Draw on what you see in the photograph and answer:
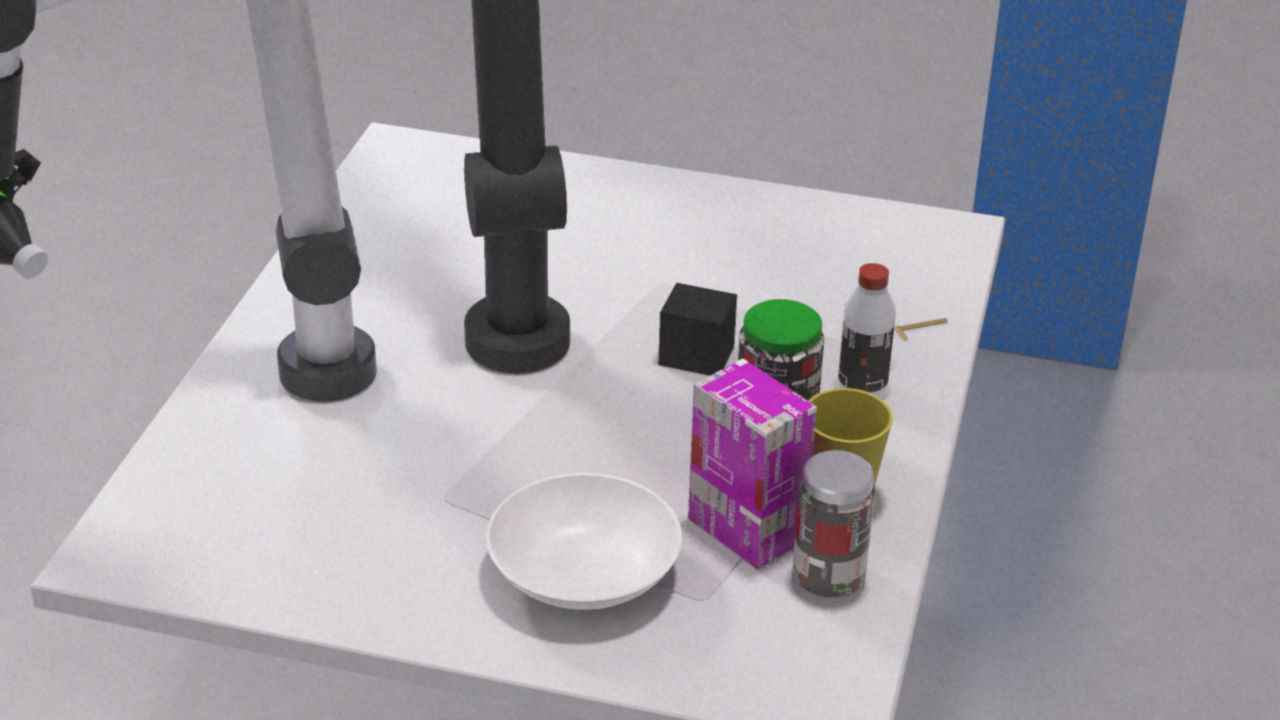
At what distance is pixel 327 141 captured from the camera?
200.9 centimetres

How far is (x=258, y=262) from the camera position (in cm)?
371.8

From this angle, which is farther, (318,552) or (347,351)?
(347,351)

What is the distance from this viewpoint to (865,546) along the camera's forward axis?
1.90m

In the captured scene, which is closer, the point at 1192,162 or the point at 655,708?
the point at 655,708

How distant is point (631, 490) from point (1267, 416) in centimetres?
175.9

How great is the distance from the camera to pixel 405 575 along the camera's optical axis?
1938 mm

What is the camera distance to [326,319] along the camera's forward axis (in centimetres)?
210.9

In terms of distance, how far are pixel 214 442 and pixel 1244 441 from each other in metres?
1.87

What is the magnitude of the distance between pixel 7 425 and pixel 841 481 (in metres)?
1.88

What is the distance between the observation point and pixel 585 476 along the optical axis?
1.99m

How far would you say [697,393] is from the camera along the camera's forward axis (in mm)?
1915

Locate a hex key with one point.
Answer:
(918, 325)

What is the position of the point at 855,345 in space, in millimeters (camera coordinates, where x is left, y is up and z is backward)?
(-215, 14, -2120)

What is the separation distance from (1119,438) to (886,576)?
1509 millimetres

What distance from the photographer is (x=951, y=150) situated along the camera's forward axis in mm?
4080

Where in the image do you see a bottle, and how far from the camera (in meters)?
(868,333), 2.107 meters

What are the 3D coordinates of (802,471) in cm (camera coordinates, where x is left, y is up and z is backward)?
(-14.7, -10.1, -192.5)

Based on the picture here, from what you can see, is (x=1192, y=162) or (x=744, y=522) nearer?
(x=744, y=522)
